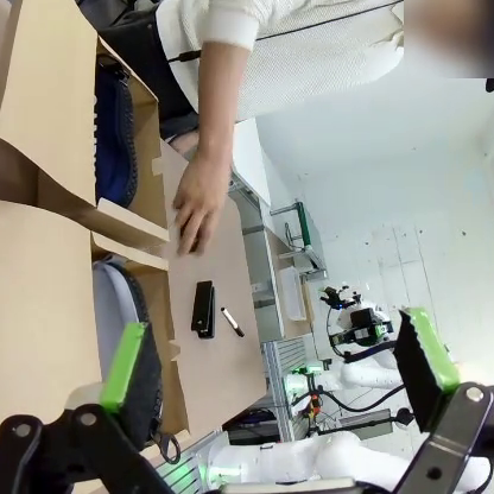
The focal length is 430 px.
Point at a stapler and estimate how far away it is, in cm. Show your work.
Pixel: (201, 310)
Opposite edges: (202, 339), (205, 280)
Size in the image = sqrt((205 - 202)**2 + (339 - 280)**2) = 59 px
True size ~ 12.4 cm
Depth = focal length * true size / size in the image = 430 * 12.4 / 59 = 90.4 cm
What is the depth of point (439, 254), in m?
3.54
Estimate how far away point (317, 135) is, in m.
3.61
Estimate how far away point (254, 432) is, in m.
2.38
